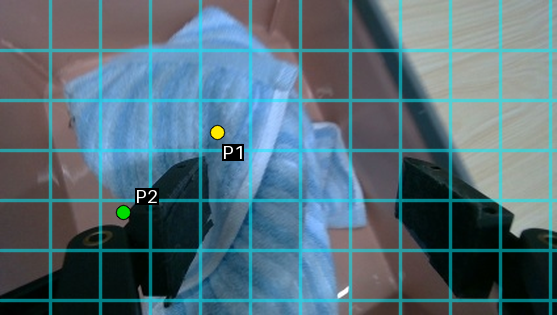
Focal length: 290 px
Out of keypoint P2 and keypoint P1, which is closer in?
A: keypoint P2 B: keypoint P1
B
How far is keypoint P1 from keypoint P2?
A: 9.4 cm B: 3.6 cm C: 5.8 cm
A
